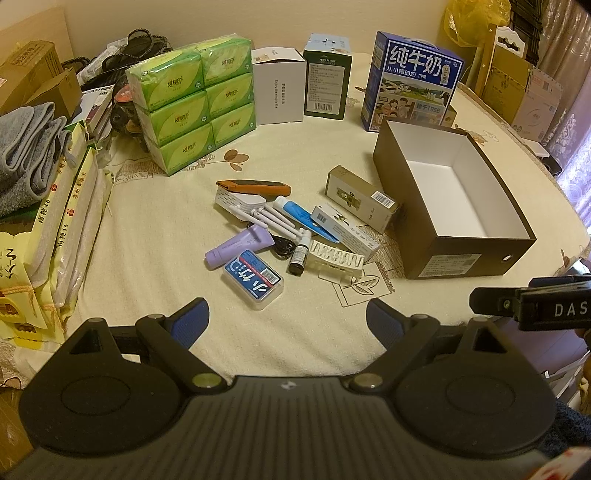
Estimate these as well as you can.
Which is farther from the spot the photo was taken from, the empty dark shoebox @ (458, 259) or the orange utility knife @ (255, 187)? The orange utility knife.
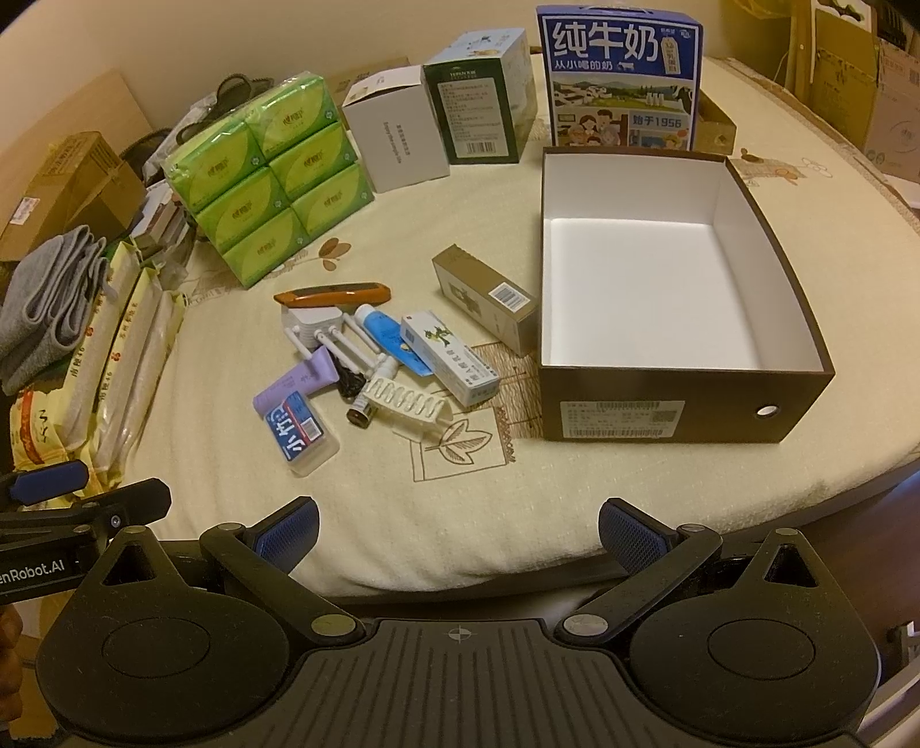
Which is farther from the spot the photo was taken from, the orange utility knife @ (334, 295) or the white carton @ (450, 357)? The orange utility knife.
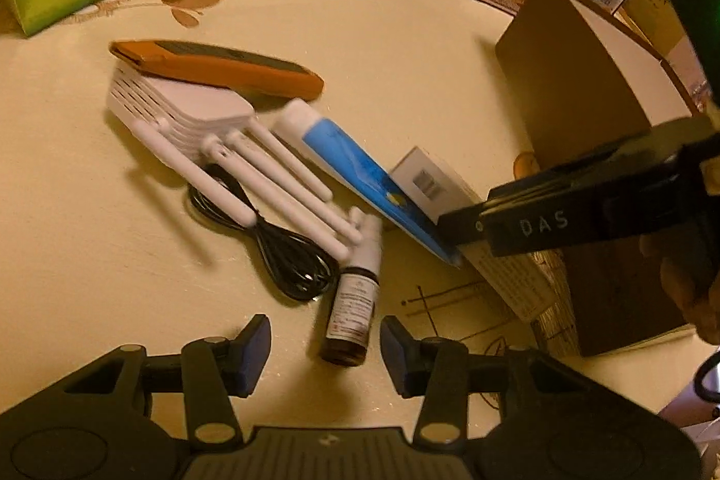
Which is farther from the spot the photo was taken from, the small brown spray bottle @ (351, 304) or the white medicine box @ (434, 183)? The white medicine box.
